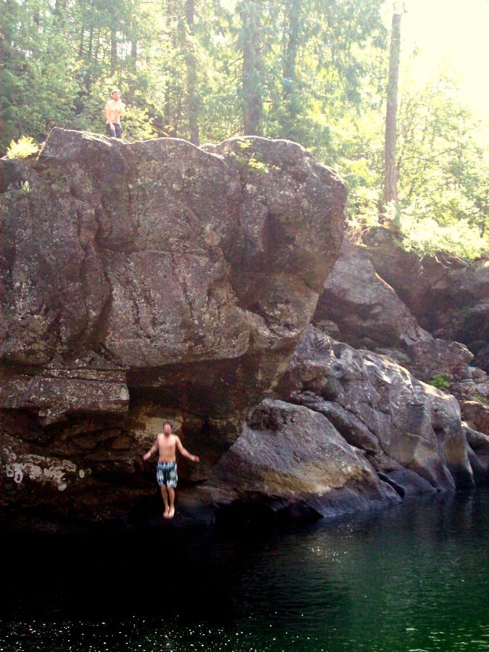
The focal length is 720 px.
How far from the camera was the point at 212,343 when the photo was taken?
17.5m

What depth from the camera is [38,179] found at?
658 inches

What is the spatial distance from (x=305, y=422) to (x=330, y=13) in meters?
20.0

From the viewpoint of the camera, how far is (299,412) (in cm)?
2286

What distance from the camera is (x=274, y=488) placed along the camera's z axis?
2064cm

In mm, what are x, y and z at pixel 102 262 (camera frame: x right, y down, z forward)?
(-3345, -1504, 17000)

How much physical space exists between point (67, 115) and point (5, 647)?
23.3 m

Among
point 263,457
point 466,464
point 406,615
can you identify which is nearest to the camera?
point 406,615

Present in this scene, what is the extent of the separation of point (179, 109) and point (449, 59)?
53.8ft

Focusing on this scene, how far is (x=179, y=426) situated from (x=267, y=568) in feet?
15.8

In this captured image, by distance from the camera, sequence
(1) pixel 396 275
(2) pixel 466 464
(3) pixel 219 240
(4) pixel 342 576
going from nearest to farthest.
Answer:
(4) pixel 342 576 < (3) pixel 219 240 < (2) pixel 466 464 < (1) pixel 396 275

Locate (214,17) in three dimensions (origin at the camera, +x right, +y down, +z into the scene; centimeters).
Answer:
(-130, -1357, 3181)

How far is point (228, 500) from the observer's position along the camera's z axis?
20.3 m

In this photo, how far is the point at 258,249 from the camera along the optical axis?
18.1 meters

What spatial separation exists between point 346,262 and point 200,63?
10644 mm

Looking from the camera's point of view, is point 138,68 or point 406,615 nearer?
point 406,615

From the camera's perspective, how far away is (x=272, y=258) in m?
18.7

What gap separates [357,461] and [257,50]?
59.3 feet

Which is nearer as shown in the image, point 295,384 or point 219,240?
point 219,240

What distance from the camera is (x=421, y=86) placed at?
3931 centimetres

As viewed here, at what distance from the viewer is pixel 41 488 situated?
1747cm

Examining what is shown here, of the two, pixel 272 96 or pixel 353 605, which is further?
pixel 272 96

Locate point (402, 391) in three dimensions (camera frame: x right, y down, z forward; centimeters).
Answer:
(563, 234, 2573)
